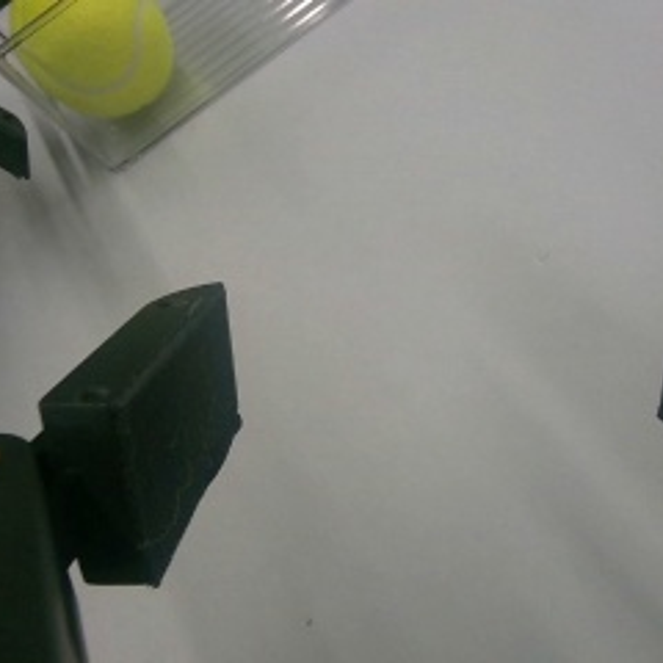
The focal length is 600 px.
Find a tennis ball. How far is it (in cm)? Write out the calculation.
Position in the image: (98, 53)
Endpoints: (20, 59), (172, 59)
Span in pixels = 172 - 20 = 152 px
Actual span ≈ 6.5 cm
Distance from the camera = focal length × actual span / span in pixels = 600 × 6.5 / 152 = 25.7 cm
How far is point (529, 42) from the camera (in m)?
0.254
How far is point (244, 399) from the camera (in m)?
0.218
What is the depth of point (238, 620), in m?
0.184
